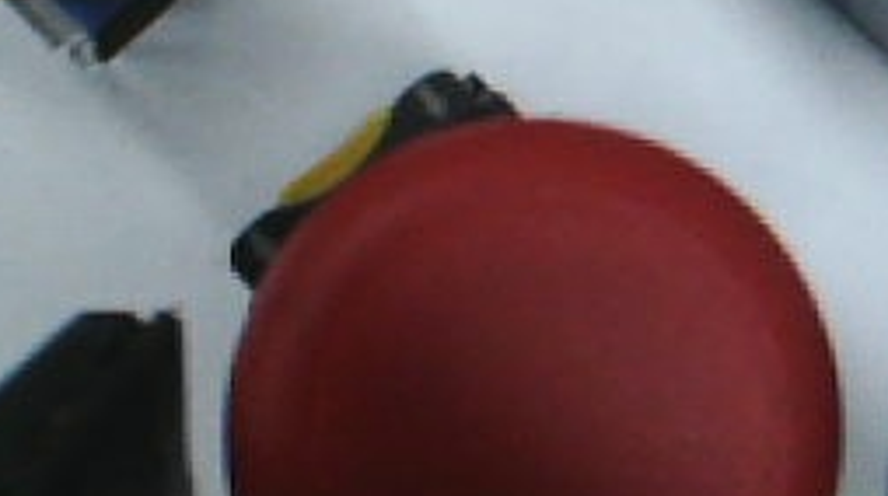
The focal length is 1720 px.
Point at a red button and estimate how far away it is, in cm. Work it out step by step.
Position in the image: (529, 427)
Edges: (228, 429), (837, 429)
Size in the image = 837 - 228 = 609 px
Real size: about 3.8 cm
Distance = focal length * real size / size in the image = 1720 * 3.8 / 609 = 10.7 cm
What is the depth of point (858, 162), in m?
0.185
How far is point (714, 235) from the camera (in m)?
0.107
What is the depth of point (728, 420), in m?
0.106
